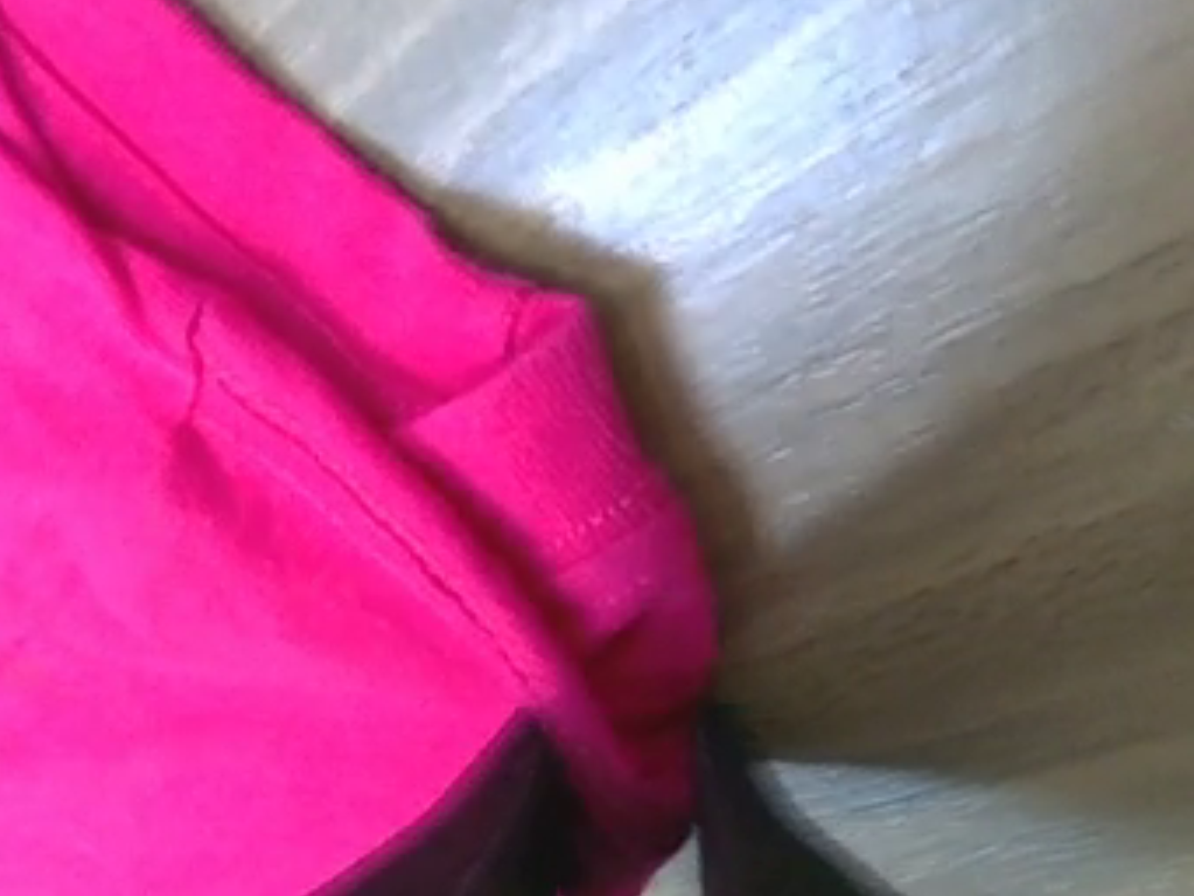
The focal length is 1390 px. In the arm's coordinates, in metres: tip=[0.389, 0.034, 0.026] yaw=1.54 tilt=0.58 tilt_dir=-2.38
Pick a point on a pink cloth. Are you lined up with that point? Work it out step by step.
Pink cloth: at (75, 519)
Spot straight below the gripper: (627, 735)
Gap right in the picture: about -0.073 m
Gap up in the picture: about 0.013 m
Picture right, in the arm's axes = (cos(yaw), sin(yaw)) = (cos(1.54), sin(1.54)) = (0.031, 1.000)
Picture up, in the arm's axes = (-sin(yaw), cos(yaw)) = (-1.000, 0.031)
Move = gap right * picture right + gap up * picture up = -0.073 * (0.031, 1.000) + 0.013 * (-1.000, 0.031) = (-0.015, -0.073) m
Goal = tip + move = (0.389, 0.034) + (-0.015, -0.073) = (0.374, -0.039) m
Length of the move = sqrt((-0.015)^2 + (-0.073)^2) = 0.075 m
Lined up (within 0.02 m)? 0.075 >= 0.02, so no
